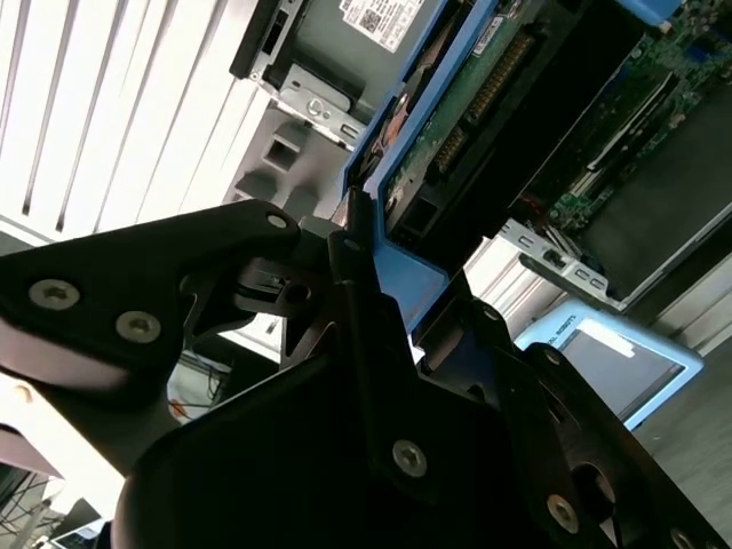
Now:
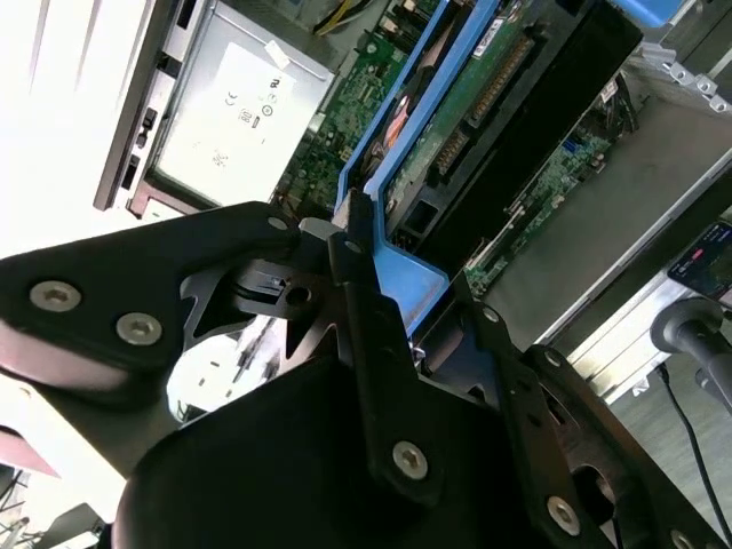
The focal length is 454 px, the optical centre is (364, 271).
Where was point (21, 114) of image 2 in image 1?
[113, 22]
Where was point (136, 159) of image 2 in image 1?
[283, 17]
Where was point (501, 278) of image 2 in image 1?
[606, 209]
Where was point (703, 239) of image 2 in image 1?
out of view
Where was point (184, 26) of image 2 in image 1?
out of view
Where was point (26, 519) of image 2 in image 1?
[48, 502]
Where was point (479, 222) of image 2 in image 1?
moved
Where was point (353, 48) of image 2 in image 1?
out of view
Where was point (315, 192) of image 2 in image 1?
hidden
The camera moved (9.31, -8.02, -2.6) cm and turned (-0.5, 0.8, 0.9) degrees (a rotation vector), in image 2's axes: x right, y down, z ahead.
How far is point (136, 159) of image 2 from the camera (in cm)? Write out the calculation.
In image 1: (283, 17)
Lens distortion: small
Corrected for the turn = (283, 17) rotated by (0.5, -0.8, -0.9) degrees = (272, 12)
Shift in y = 12 - 159 = -147 px
Pixels from centre = 12 - 271 = -259 px
Depth = (focal length * move down - pixels from centre * move ahead) / shift = (454 * (-8.02) - (-259) * (-2.6)) / (-147) = (-3641.08 - 673.4) / (-147) = -4314.48 / (-147) = 29.4 cm
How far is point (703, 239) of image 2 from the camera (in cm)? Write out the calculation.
In image 1: out of view, so can't triangulate
Estimated depth: about 47.6 cm
